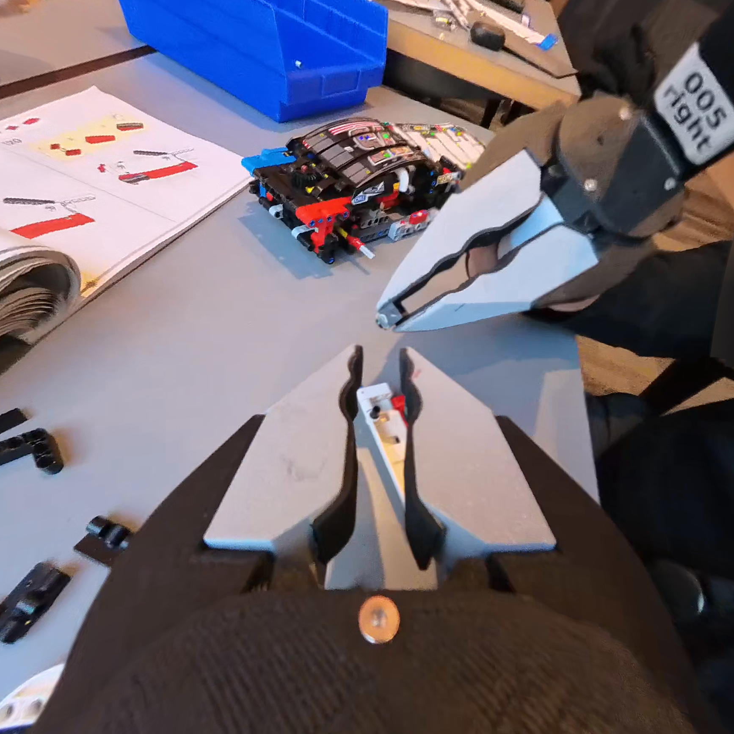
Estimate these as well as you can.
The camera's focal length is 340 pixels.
- Camera distance of pixel column 380, row 692?
(A) 27mm
(B) 41mm
(C) 12mm
(D) 18mm
- B
- Compare the depth of the blue bin at column 258, row 41 and pixel column 259, row 323. Which is farther?
(A) the blue bin at column 258, row 41
(B) pixel column 259, row 323
- A
- For this image, determine the depth of the open instruction booklet at column 86, row 173.
(A) 1229mm
(B) 149mm
(C) 302mm
(D) 609mm
- C
